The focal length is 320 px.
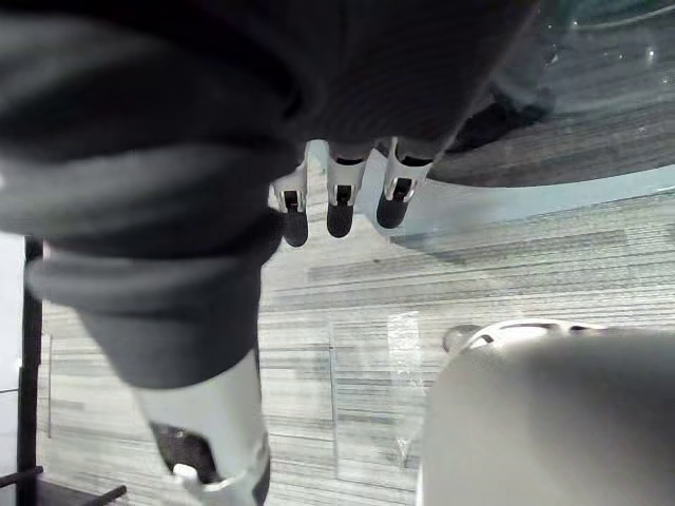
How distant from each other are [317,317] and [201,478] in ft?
2.17

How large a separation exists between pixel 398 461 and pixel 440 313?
0.31 m

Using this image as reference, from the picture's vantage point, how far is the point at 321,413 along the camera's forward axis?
2.325 feet

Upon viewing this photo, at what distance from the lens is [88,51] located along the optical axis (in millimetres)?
33

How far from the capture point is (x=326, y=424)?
27.66 inches

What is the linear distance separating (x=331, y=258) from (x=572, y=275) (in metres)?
0.45

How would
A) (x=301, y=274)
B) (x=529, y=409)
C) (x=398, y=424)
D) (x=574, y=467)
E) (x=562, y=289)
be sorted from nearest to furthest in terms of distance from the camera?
(x=574, y=467)
(x=529, y=409)
(x=562, y=289)
(x=398, y=424)
(x=301, y=274)

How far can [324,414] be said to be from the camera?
705 millimetres

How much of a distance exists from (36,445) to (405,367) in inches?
51.50

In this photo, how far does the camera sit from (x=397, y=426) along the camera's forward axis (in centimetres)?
64.4

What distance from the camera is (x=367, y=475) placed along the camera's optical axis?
2.165 ft

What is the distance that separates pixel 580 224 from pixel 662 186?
117 millimetres

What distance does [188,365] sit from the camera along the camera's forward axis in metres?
0.06

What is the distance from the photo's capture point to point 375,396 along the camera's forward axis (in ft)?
2.18

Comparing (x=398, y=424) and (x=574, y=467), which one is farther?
(x=398, y=424)

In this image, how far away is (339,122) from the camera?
0.07 m

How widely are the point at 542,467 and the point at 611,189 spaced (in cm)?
50.1

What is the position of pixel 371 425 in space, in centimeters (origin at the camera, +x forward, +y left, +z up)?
(66.4, -8.9, -32.9)

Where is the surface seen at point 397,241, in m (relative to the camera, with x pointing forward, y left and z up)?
(0.670, -0.143, 0.052)

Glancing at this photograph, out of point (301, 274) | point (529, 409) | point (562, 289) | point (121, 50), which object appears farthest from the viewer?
point (301, 274)

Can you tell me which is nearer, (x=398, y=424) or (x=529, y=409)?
(x=529, y=409)

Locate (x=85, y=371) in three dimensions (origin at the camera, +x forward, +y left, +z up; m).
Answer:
(1.023, 0.781, -0.336)

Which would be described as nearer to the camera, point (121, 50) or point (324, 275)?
point (121, 50)
